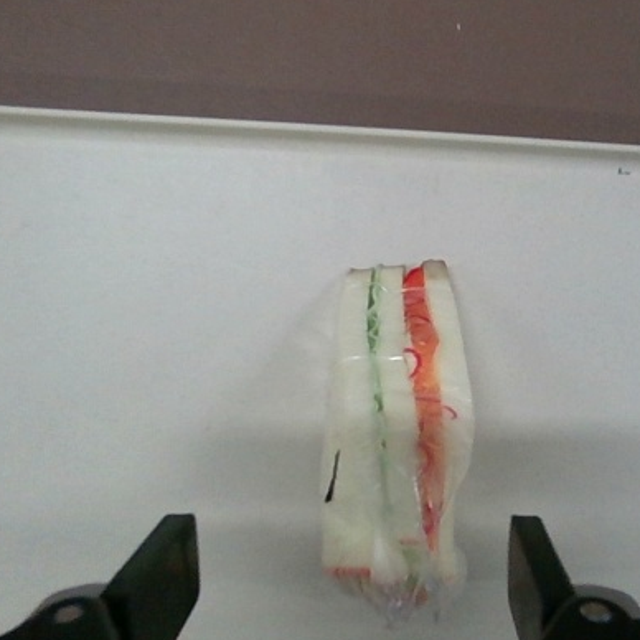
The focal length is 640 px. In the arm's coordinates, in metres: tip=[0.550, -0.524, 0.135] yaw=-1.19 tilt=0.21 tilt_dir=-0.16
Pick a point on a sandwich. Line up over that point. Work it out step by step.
Sandwich: pixel (393, 437)
Going straight down, the gripper lands at: (350, 476)
Gap right in the picture ≈ 0.015 m
Gap up in the picture ≈ 0.013 m
Picture right, in the arm's axes = (cos(yaw), sin(yaw)) = (cos(-1.19), sin(-1.19)) = (0.372, -0.928)
Picture up, in the arm's axes = (-sin(yaw), cos(yaw)) = (0.928, 0.372)
Move = gap right × picture right + gap up × picture up = 0.015 × (0.372, -0.928) + 0.013 × (0.928, 0.372) = (0.018, -0.009) m
Goal = tip + move = (0.550, -0.524) + (0.018, -0.009) = (0.568, -0.533) m
Length of the move = √(0.018² + (-0.009)²) = 0.02012 m
Lined up already (within 0.02 m)? 0.02012 ≥ 0.02, so no
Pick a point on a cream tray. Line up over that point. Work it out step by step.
Cream tray: pixel (73, 338)
Going straight down, the gripper lands at: (350, 476)
Gap right in the picture ≈ -0.121 m
Gap up in the picture ≈ 0.051 m
Picture right, in the arm's axes = (cos(yaw), sin(yaw)) = (cos(-1.19), sin(-1.19)) = (0.372, -0.928)
Picture up, in the arm's axes = (-sin(yaw), cos(yaw)) = (0.928, 0.372)
Move = gap right × picture right + gap up × picture up = -0.121 × (0.372, -0.928) + 0.051 × (0.928, 0.372) = (0.002, 0.131) m
Goal = tip + move = (0.550, -0.524) + (0.002, 0.131) = (0.552, -0.393) m
Length of the move = √(0.002² + 0.131²) = 0.131 m
Lined up already (within 0.02 m)? 0.131 ≥ 0.02, so no
